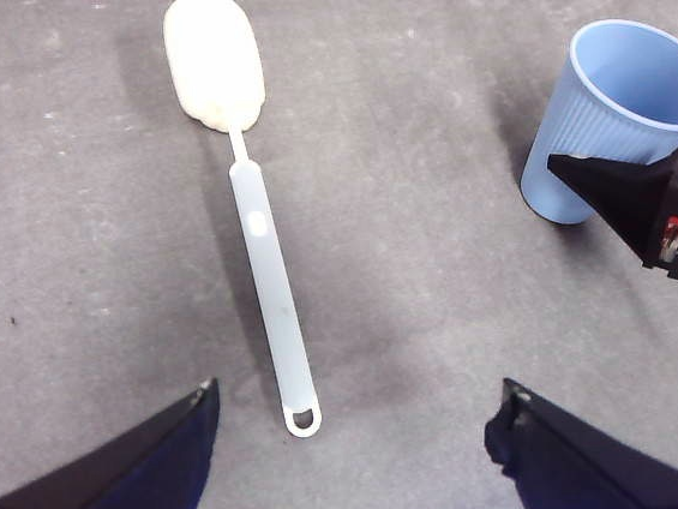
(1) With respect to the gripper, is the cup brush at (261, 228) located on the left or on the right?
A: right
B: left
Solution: B
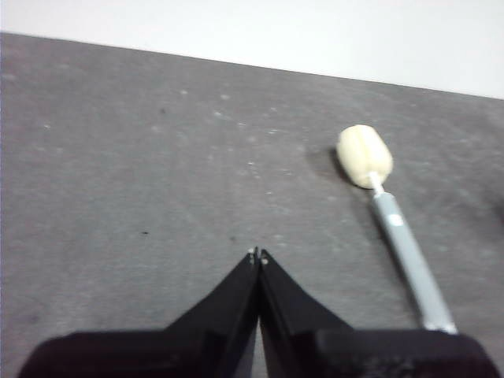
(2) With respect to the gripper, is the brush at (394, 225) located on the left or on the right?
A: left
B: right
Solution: B
